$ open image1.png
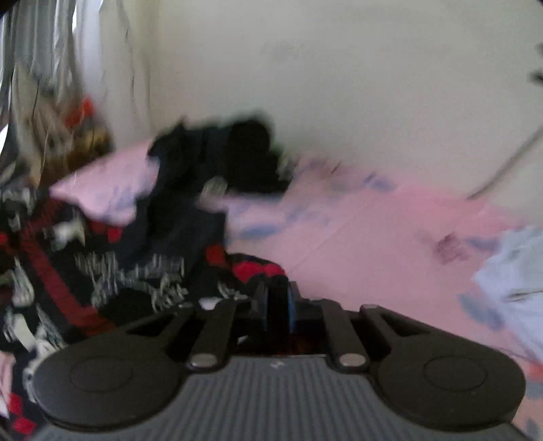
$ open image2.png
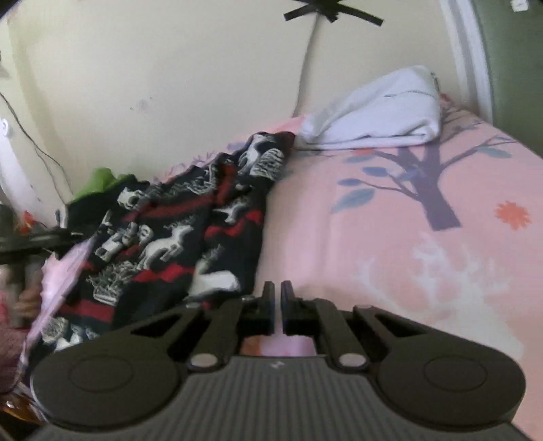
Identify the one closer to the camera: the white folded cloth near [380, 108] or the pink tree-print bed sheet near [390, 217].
The pink tree-print bed sheet
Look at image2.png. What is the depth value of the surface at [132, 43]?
Roughly 39.3 cm
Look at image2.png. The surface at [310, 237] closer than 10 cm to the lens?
No
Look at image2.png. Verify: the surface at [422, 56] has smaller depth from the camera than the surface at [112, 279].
No
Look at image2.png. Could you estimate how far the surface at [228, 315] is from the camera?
Roughly 8.0 cm
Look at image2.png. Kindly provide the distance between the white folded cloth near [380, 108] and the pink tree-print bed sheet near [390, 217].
Roughly 16.4 cm
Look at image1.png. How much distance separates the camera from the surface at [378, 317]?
Roughly 7.7 cm
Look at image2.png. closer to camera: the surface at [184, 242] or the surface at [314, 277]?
The surface at [314, 277]
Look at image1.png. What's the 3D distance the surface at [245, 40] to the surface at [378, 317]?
Roughly 49.4 cm
